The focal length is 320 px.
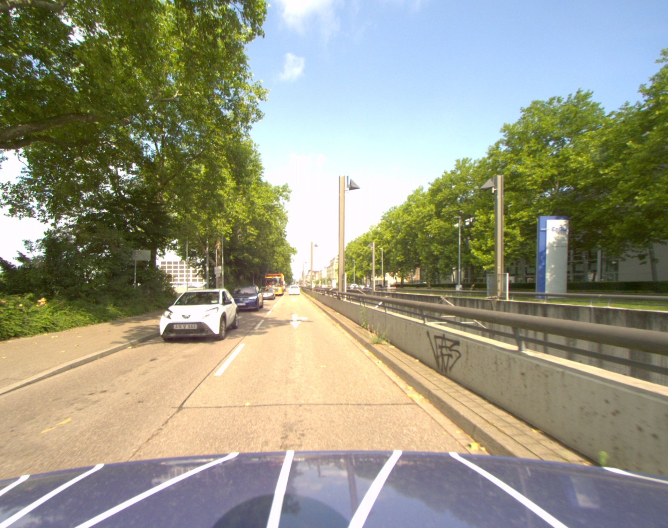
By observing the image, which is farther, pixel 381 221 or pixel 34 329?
pixel 381 221

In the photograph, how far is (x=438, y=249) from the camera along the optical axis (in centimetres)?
4318

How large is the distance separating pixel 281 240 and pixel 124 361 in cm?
5912

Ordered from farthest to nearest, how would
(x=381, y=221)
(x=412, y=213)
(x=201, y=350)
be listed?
(x=381, y=221) → (x=412, y=213) → (x=201, y=350)

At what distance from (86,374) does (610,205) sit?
3266 centimetres

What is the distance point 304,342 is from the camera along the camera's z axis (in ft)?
29.0

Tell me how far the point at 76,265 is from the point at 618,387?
15.0m

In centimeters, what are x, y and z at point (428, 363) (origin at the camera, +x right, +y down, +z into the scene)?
(147, 160, 522)

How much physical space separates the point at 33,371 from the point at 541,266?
1932 inches

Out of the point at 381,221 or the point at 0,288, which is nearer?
the point at 0,288

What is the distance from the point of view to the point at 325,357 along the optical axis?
7196 millimetres

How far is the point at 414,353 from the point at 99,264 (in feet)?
48.9

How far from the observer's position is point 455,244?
4570 centimetres

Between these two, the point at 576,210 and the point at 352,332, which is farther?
the point at 576,210

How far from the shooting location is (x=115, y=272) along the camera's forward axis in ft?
44.3

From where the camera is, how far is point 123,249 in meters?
13.8

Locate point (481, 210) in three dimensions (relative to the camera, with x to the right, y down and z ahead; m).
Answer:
(14.72, -5.28, 35.79)

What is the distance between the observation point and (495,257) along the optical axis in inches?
1154

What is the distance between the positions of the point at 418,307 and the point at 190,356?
21.8 m

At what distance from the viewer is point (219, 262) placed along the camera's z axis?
122 ft

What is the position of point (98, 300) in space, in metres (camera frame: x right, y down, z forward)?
(-9.97, 1.52, 12.06)

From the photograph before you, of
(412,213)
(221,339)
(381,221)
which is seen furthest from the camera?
(381,221)

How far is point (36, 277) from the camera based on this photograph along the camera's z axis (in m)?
9.74
